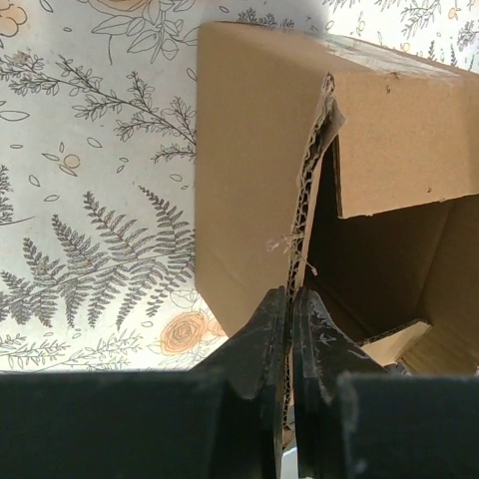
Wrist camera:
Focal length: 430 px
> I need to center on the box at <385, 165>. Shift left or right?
I'd say right.
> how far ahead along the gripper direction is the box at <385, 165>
It's 44mm.
